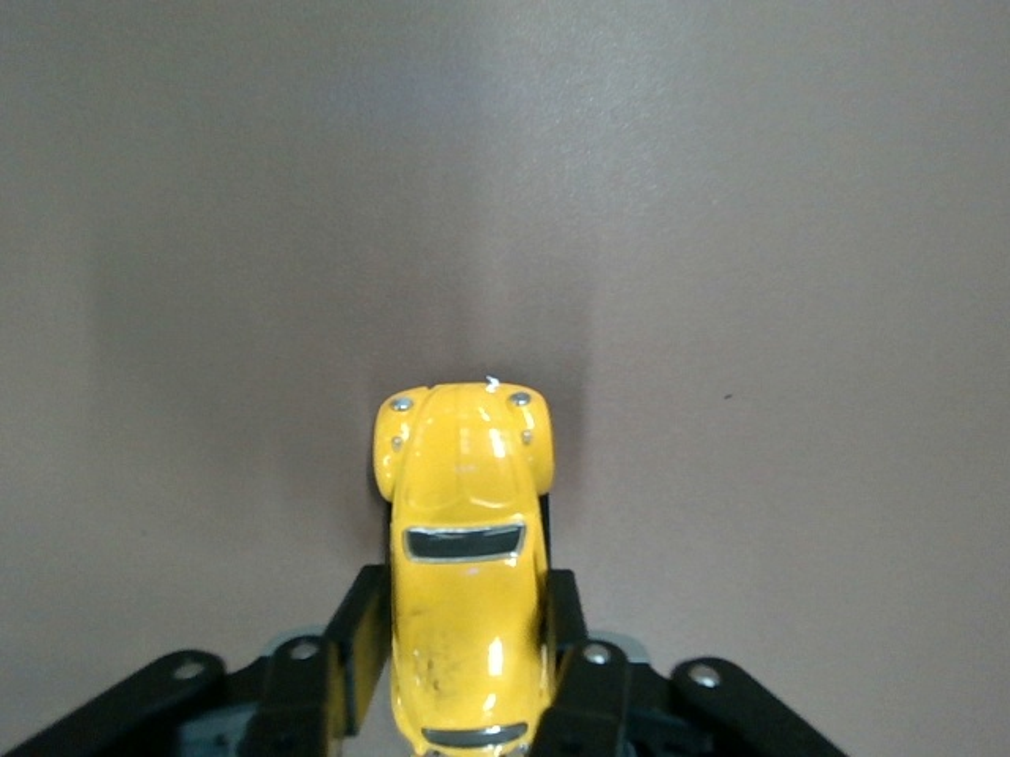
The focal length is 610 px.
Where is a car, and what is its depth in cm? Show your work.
Location: (464, 450)
Opposite edges: (392, 568), (548, 568)
Apparent size = 548 - 392 = 156 px
Actual size ≈ 3.7 cm
Depth = focal length × actual size / apparent size = 610 × 3.7 / 156 = 14.5 cm
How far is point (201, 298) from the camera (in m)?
0.169
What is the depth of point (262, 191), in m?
0.170
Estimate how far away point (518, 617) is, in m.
0.139
